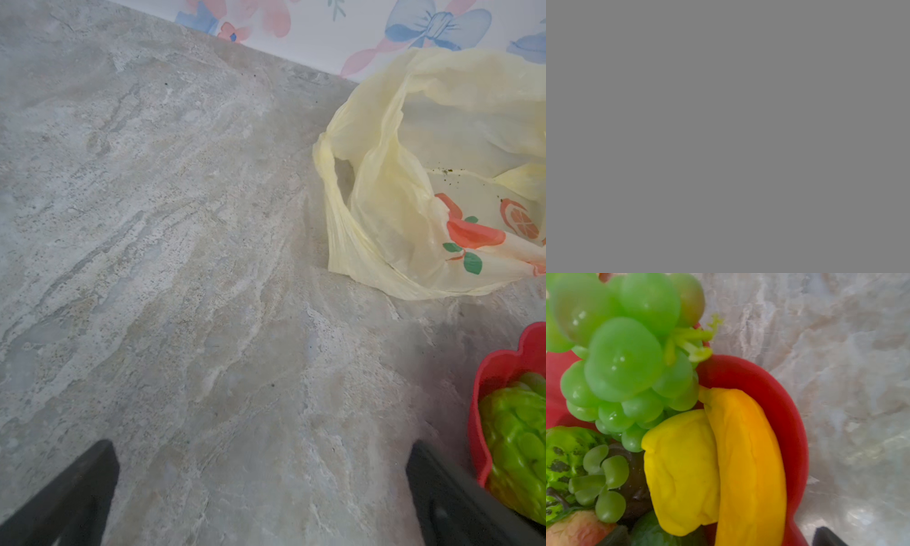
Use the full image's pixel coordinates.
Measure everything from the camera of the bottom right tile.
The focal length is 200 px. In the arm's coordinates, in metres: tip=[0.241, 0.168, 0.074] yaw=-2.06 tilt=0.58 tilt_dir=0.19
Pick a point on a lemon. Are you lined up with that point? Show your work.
Lemon: pixel (681, 471)
Spot straight below the gripper: (755, 494)
Offset right in the image ≈ -0.021 m
Offset up in the image ≈ 0.029 m
Image right, in the arm's axes = (cos(yaw), sin(yaw)) = (cos(-2.06), sin(-2.06)) = (-0.470, -0.883)
Image up, in the arm's axes = (-sin(yaw), cos(yaw)) = (0.883, -0.470)
Move = offset right × image right + offset up × image up = -0.021 × (-0.470, -0.883) + 0.029 × (0.883, -0.470) = (0.035, 0.005) m
Goal = tip + move = (0.241, 0.168) + (0.035, 0.005) = (0.276, 0.173) m
Length of the move = √(0.035² + 0.005²) = 0.035 m
Lined up (within 0.02 m)? 0.035 ≥ 0.02, so no
